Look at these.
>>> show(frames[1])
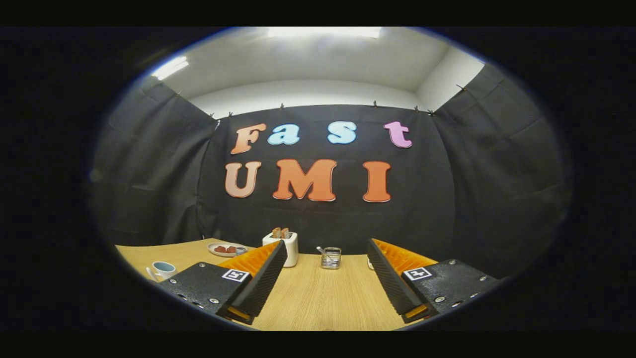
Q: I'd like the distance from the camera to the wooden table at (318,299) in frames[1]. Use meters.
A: 0.358
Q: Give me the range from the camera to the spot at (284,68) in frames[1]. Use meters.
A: 1.463
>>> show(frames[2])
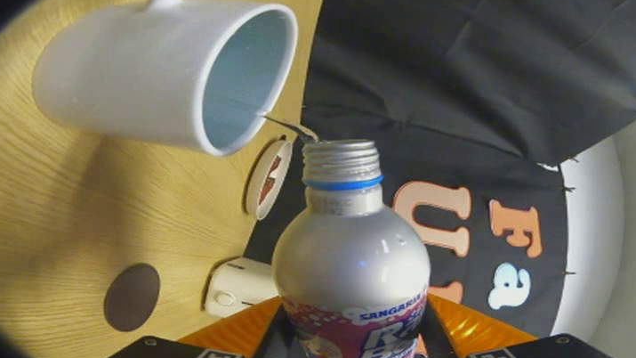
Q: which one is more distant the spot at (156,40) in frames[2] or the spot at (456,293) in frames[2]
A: spot at (456,293) in frames[2]
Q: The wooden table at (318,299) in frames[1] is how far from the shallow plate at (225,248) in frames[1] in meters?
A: 0.606
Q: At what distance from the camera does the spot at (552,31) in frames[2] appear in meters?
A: 0.468
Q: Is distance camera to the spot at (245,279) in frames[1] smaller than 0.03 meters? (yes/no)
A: no
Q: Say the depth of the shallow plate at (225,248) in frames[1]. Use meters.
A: 0.693
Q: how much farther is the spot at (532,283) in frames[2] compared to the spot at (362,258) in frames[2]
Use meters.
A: 0.741
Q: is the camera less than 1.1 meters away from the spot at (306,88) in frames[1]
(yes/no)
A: no
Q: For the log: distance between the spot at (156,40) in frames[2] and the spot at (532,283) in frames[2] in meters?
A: 1.267
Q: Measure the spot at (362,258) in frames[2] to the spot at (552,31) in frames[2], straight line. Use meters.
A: 0.844
